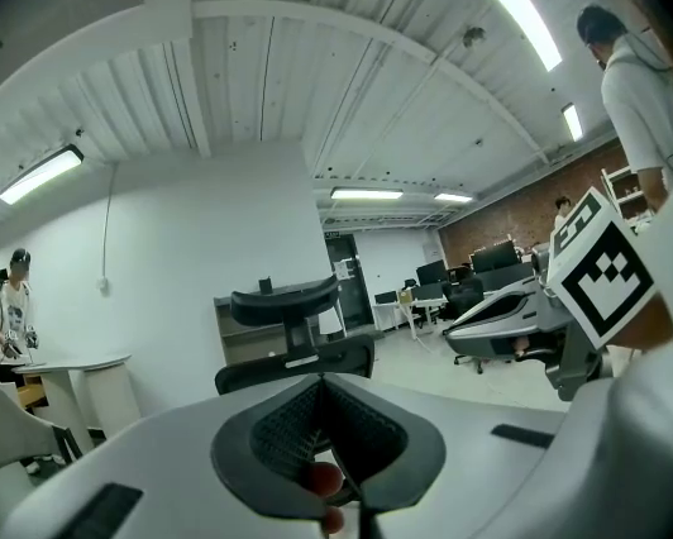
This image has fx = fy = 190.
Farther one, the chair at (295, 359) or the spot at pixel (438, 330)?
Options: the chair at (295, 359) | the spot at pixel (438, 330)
the spot at pixel (438, 330)
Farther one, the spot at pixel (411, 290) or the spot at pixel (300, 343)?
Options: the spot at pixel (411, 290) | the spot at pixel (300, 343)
the spot at pixel (411, 290)
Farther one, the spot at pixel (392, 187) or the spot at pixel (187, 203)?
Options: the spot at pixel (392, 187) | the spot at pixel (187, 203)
the spot at pixel (392, 187)
